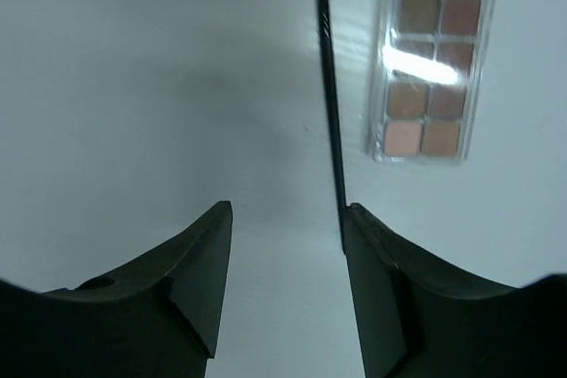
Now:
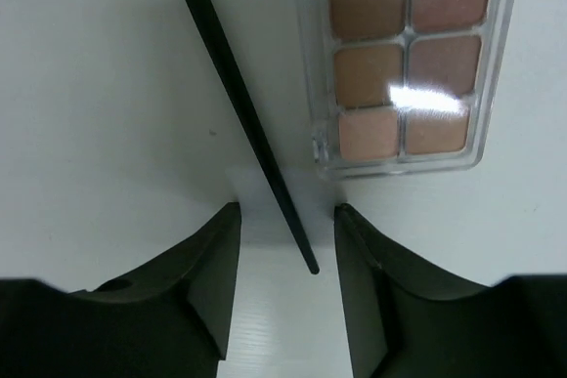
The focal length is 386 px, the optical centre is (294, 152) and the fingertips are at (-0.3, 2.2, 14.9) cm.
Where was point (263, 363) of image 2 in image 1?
[268, 361]
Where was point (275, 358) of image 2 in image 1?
[281, 355]
